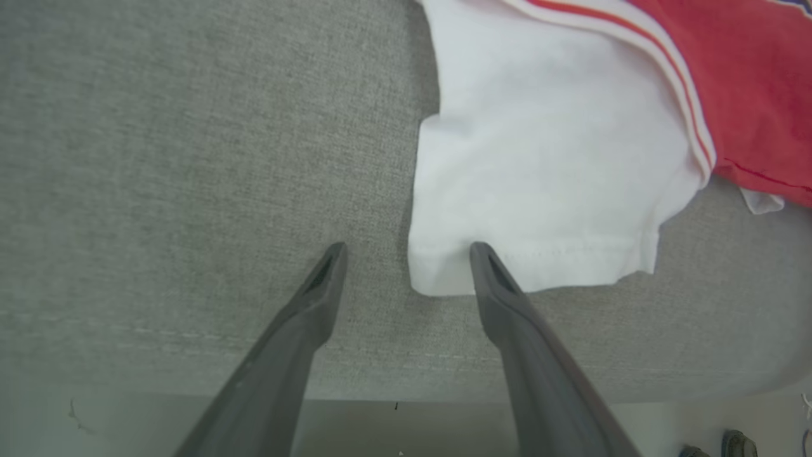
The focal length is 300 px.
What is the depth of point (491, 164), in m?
0.11
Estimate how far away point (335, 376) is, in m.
0.10
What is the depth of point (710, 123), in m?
0.12
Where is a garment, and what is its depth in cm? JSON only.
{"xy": [562, 157], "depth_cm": 11.2}
